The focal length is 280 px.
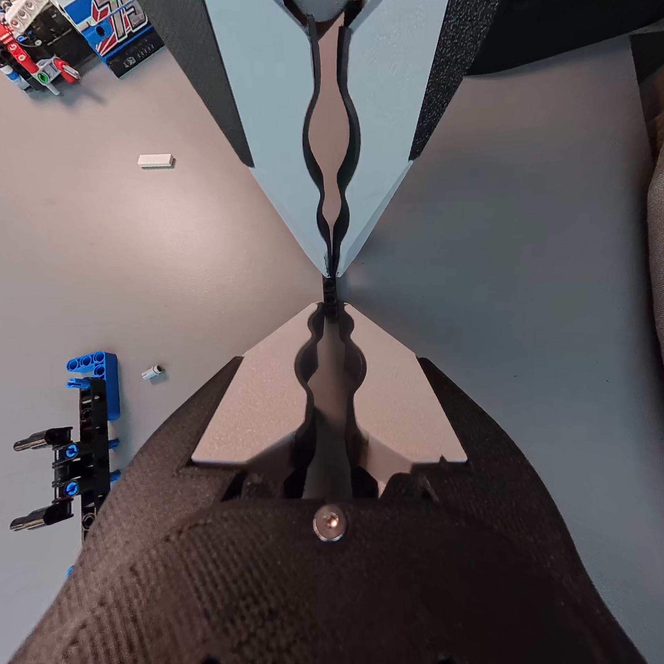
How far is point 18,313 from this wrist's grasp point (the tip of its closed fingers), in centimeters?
20.3

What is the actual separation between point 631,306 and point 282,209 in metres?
0.178

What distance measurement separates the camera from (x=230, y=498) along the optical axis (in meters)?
0.059

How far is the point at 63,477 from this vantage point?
5.07 inches

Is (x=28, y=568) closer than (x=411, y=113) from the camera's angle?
No

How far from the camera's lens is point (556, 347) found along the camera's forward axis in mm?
141

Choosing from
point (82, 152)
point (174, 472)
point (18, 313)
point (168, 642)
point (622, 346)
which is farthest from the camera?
point (82, 152)

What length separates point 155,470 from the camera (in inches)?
2.44

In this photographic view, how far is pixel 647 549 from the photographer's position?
0.384 ft

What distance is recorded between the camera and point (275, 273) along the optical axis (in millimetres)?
168

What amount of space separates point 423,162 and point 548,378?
14.4 cm

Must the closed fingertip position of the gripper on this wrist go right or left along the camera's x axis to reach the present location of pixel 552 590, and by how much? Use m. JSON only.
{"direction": "right", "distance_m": 0.034}

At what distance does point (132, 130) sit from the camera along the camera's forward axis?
209mm

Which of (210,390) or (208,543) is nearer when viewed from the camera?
(208,543)

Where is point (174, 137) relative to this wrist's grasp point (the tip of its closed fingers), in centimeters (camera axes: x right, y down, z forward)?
(-11.4, -12.7, 5.0)

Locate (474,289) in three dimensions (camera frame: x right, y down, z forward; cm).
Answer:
(7.8, -2.3, 15.3)

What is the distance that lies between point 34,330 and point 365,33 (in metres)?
0.233

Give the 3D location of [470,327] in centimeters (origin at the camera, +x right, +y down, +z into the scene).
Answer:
(7.3, -0.2, 14.8)

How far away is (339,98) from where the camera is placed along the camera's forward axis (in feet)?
0.643

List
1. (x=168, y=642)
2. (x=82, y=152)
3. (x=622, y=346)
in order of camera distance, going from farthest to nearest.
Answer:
(x=82, y=152)
(x=622, y=346)
(x=168, y=642)

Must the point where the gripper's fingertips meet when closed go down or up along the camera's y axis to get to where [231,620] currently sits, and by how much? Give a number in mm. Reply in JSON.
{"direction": "down", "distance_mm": 55}

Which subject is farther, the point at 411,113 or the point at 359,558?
the point at 411,113

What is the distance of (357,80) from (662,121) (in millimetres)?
217

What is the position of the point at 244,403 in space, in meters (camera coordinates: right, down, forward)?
(-0.025, 0.020, 0.078)

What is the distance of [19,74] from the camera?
0.218 metres

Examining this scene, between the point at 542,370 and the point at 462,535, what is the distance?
0.123m

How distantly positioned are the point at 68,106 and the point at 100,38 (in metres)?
0.056
